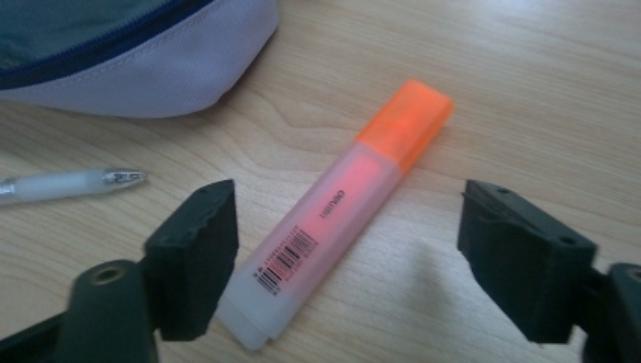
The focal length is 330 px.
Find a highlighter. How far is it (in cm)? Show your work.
Position in the image: (343, 207)
Edges: (232, 334), (432, 89)
Span in the image = sqrt((432 - 232)**2 + (334 - 89)**2) = 316 px
Physical span ~ 12.2 cm
Depth = focal length * physical span / span in the image = 330 * 12.2 / 316 = 12.7 cm
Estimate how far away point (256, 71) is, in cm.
17.2
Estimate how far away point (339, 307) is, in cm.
11.9
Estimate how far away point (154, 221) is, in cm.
14.0
